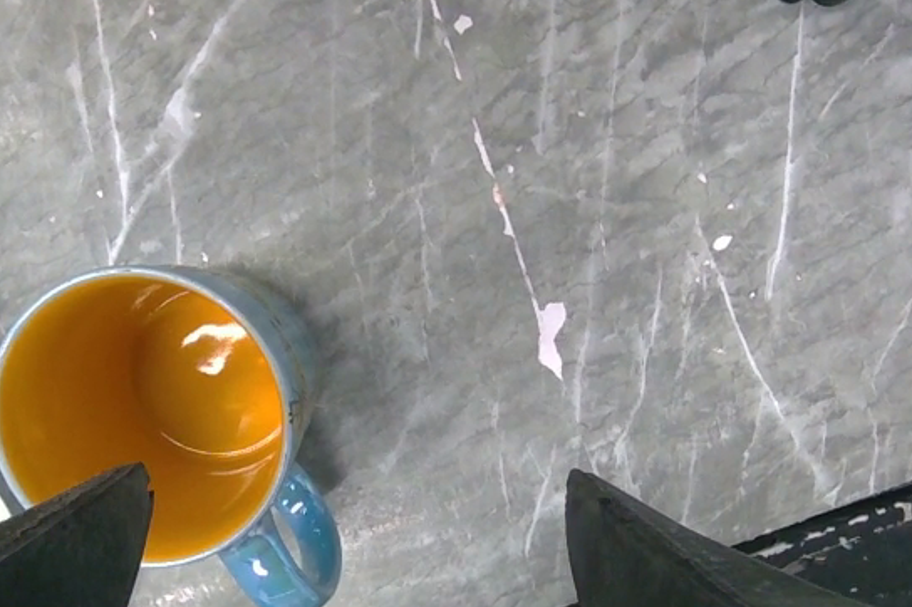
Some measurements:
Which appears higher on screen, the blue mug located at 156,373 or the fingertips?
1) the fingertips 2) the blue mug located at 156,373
2) the blue mug located at 156,373
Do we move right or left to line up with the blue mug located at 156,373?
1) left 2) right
1) left
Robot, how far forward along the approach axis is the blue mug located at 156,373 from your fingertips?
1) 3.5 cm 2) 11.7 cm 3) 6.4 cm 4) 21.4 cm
2) 11.7 cm
